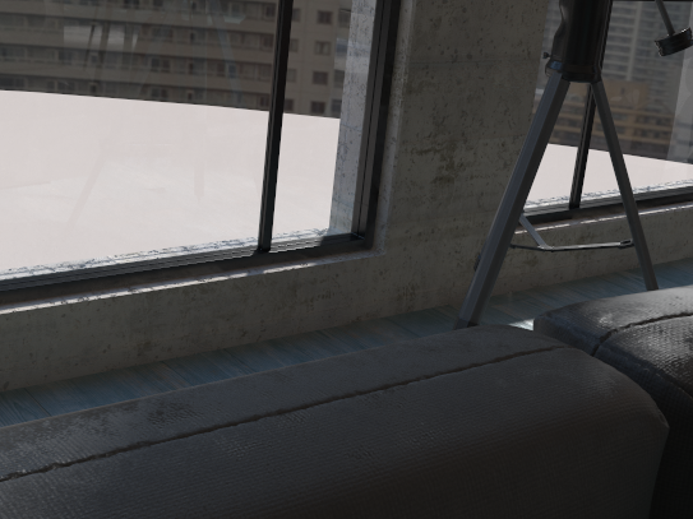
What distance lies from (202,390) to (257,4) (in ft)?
5.66

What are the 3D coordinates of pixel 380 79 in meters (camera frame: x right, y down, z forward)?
(0.08, -0.43, 2.69)

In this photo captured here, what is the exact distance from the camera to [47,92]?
7.19 feet

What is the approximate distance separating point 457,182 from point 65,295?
1.06m

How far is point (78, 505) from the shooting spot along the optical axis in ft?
2.19

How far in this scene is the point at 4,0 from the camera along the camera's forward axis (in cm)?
208

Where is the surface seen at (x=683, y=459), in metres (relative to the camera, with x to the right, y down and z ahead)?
(0.28, 0.17, 1.00)

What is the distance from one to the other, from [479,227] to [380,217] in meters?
0.33

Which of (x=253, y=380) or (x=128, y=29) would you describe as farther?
(x=128, y=29)

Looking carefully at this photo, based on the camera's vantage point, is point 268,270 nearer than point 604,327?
No

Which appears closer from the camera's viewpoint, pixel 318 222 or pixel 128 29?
pixel 128 29

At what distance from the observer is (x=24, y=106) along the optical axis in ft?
7.12

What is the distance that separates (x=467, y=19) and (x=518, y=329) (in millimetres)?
1838

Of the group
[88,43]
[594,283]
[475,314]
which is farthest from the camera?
[594,283]

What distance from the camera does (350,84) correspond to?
8.74 feet

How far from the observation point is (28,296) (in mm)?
2286

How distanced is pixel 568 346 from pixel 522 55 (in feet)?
6.59

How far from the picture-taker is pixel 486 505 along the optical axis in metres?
0.80

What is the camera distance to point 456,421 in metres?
0.83

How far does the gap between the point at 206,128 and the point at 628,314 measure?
1.51 m

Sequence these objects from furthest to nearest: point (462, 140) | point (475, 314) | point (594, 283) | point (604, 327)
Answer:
point (594, 283) → point (462, 140) → point (475, 314) → point (604, 327)

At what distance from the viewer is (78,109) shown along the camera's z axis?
225cm

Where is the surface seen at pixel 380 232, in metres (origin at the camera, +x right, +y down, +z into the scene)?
(0.08, -0.07, 2.81)
